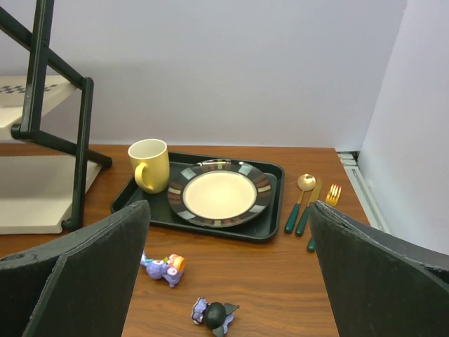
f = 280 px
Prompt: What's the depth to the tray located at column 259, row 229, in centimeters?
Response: ~52.9 cm

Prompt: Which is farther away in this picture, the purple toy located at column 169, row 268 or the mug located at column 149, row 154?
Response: The mug

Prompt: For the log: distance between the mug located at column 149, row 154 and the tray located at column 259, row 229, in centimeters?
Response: ~29.0 cm

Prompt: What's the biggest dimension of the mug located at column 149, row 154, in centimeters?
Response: ~12.0 cm

